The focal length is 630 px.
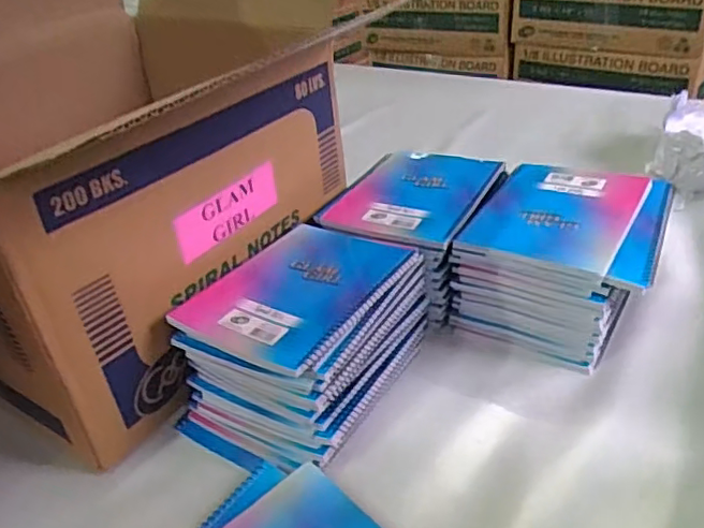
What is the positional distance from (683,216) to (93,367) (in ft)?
2.445

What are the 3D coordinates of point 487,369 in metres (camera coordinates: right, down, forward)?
(0.139, 0.108, 0.647)

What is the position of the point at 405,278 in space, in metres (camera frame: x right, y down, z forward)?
(0.052, 0.014, 0.614)

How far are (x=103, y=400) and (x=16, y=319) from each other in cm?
10.6

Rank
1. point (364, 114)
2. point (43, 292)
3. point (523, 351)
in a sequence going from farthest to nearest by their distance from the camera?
point (364, 114) > point (523, 351) > point (43, 292)

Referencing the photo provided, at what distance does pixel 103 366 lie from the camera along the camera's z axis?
1.789 feet

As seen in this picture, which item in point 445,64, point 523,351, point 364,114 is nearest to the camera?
point 523,351

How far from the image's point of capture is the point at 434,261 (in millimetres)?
655

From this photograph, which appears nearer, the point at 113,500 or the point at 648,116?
the point at 113,500

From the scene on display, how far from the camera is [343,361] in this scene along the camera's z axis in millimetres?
530

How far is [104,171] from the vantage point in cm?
50.0

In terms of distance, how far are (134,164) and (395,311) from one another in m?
0.269

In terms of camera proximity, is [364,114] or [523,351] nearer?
[523,351]

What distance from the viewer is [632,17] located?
134.3 centimetres

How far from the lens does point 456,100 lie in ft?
4.131

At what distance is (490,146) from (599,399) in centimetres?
57.0

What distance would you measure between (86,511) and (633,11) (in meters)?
1.366

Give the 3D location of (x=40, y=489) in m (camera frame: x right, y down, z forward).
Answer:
(-0.264, 0.192, 0.535)

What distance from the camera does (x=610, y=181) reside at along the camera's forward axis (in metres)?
0.705

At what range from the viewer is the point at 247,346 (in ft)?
1.741

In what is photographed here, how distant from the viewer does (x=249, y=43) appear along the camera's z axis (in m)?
0.798

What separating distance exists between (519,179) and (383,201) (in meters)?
0.163
